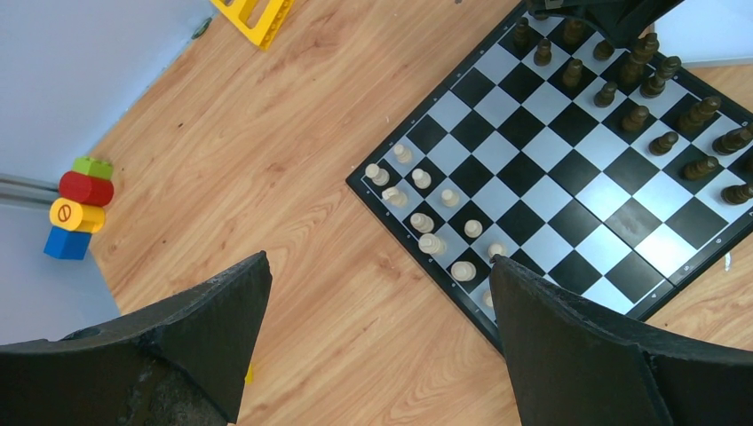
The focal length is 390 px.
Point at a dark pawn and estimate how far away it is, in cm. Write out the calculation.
Position in the image: (662, 144)
Edges: (651, 151), (677, 137)
Size in pixels = sqrt((677 - 651)^2 + (151 - 137)^2) = 30 px
Real size: about 2.3 cm
Distance = focal length * real size / size in pixels = 390 * 2.3 / 30 = 29.9 cm
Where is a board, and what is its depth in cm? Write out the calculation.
Position in the image: (618, 228)
Edges: (453, 300), (683, 69)
Size in pixels = sqrt((683 - 453)^2 + (300 - 69)^2) = 326 px
Real size: about 28.4 cm
Distance = focal length * real size / size in pixels = 390 * 28.4 / 326 = 34.0 cm
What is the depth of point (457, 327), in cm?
37.1
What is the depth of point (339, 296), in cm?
41.2
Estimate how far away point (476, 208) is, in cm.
36.4
